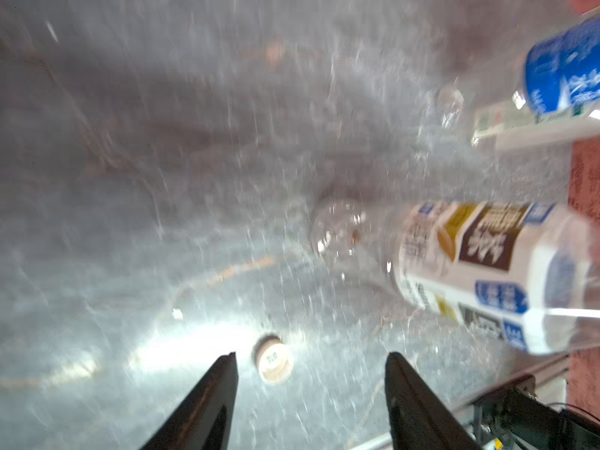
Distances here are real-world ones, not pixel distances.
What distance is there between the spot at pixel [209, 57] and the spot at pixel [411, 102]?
About 23.1 cm.

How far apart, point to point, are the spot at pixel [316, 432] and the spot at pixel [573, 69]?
About 39.2 cm.

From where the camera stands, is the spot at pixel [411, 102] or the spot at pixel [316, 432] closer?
The spot at pixel [316, 432].

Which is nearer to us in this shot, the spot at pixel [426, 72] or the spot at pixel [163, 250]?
The spot at pixel [163, 250].

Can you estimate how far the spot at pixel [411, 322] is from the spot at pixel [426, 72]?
About 29.6 cm.

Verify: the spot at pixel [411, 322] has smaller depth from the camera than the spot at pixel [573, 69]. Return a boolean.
False

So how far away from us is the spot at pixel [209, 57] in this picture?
About 19.5 cm.

